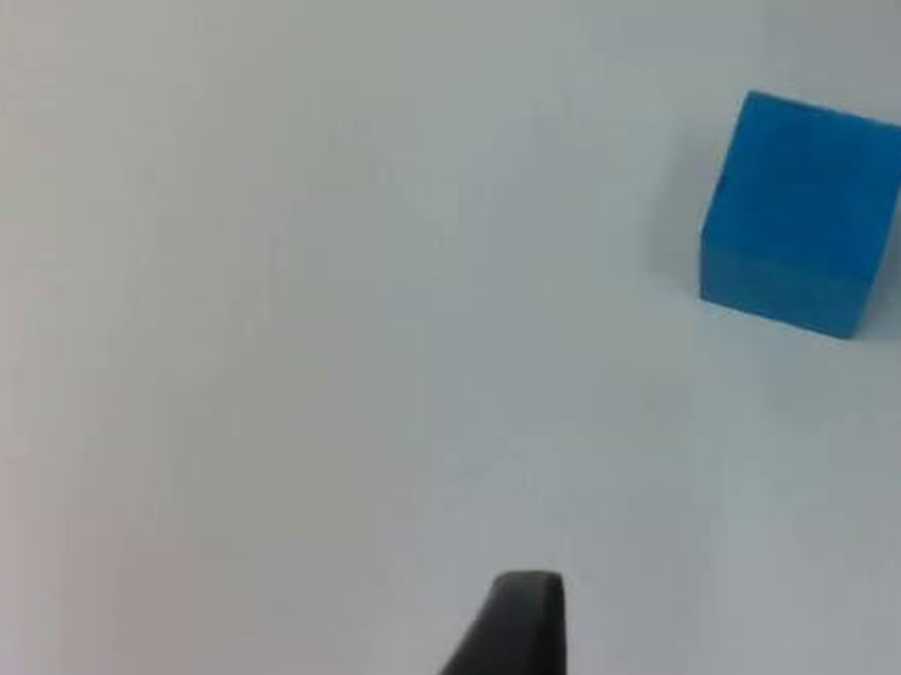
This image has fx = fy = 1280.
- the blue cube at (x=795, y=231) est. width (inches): 2
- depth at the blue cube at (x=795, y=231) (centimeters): 35
